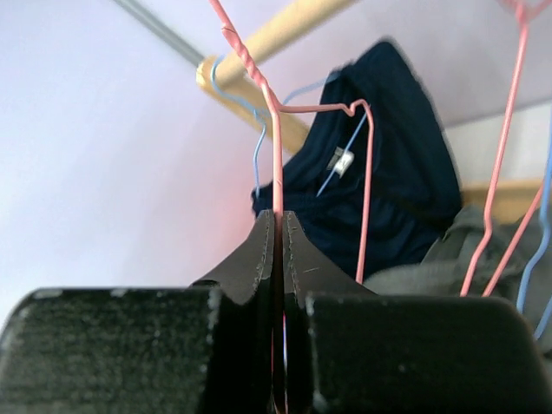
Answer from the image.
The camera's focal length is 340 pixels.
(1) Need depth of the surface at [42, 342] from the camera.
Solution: 4.0 centimetres
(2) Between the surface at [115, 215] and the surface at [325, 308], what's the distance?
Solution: 84.4 centimetres
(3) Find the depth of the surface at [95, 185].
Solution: 76.7 centimetres
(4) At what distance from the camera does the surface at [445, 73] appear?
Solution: 66.2 centimetres
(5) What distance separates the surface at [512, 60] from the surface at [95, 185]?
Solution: 89.0 centimetres
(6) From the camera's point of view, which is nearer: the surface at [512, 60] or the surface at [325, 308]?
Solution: The surface at [325, 308]
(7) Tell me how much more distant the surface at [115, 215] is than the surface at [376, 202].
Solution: 27.9 centimetres
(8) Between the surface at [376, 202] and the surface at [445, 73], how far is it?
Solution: 35.4 centimetres
